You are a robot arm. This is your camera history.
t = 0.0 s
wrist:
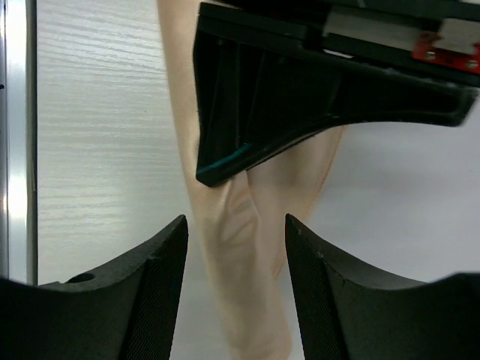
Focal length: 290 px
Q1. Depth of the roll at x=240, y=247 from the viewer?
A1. 17.0 cm

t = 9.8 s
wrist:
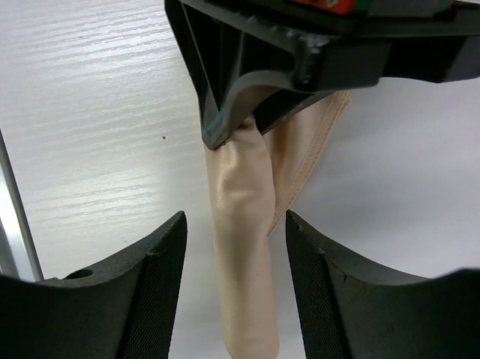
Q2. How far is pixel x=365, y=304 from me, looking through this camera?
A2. 5.9 cm

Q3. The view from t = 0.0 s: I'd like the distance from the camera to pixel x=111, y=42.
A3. 16.2 cm

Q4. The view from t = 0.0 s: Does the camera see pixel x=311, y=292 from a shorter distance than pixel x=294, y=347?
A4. yes

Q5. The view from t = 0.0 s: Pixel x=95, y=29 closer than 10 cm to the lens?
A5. no

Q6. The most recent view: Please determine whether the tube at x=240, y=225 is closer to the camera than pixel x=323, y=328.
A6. no

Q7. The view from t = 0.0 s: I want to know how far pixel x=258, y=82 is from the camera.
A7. 11.9 cm

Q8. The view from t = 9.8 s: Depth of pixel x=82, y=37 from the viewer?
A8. 16.6 cm

